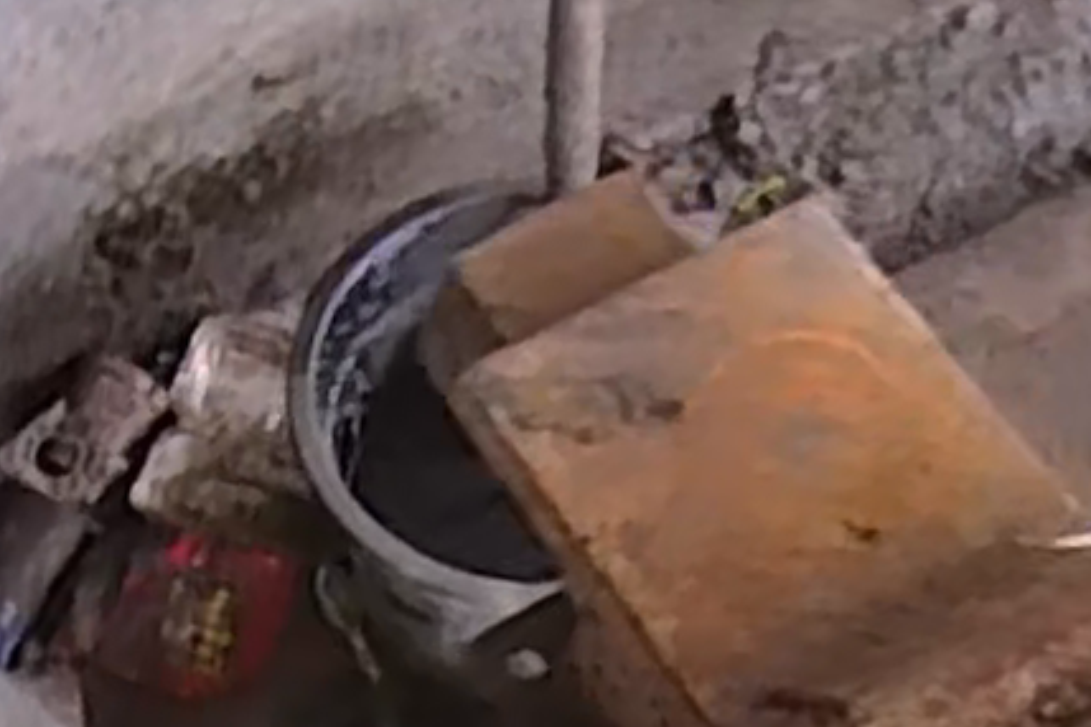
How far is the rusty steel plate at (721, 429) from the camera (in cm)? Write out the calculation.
Edges: (565, 564), (948, 349)
True size ≈ 11.1 cm
Size in pixels = √((948 − 565)² + (564 − 349)²) = 439 px
Focal length ≈ 1900 px
Depth = focal length × true size ÷ size in pixels = 1900 × 11.1 ÷ 439 = 48.0 cm
